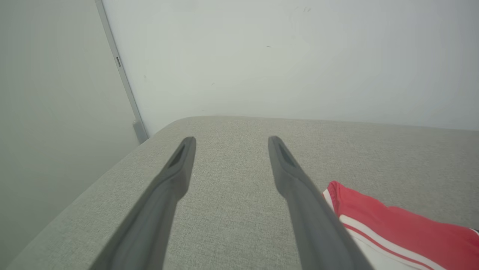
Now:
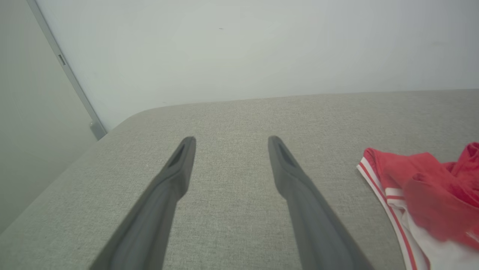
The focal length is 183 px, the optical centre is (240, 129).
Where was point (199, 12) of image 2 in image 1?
[250, 30]
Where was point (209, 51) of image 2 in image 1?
[254, 67]
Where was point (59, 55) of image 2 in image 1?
[117, 59]
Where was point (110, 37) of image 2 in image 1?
[164, 47]
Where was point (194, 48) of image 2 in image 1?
[240, 64]
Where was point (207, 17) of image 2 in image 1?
[257, 36]
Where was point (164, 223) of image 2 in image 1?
on the gripper
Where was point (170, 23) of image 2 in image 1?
[221, 38]
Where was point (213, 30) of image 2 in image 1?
[261, 48]
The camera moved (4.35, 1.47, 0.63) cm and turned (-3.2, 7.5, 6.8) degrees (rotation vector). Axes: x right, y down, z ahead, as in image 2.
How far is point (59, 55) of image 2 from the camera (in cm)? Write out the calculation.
Same point in image 1: (117, 59)
Lens distortion: too large to triangulate
Depth by eye ≈ 65.3 cm
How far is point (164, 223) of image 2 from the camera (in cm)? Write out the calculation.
Same point in image 1: it moves with the camera, so can't triangulate
Depth by eye ≈ 6.7 cm
